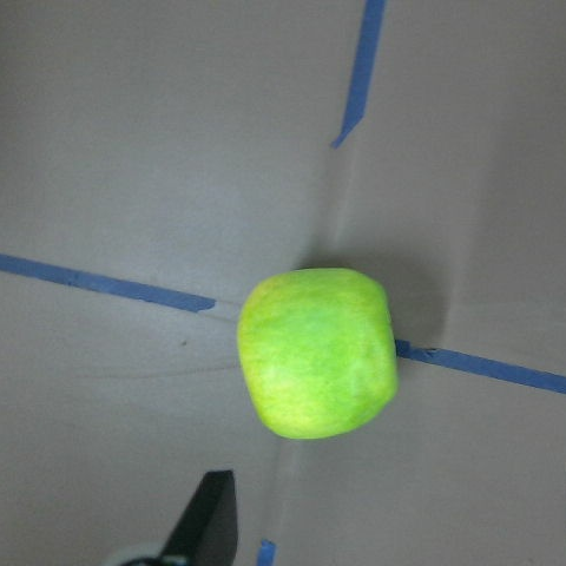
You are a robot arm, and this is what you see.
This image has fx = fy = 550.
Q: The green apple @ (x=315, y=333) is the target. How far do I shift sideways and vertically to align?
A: Translate 0.031 meters left and 0.027 meters up.
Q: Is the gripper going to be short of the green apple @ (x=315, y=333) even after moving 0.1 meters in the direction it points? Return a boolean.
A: false
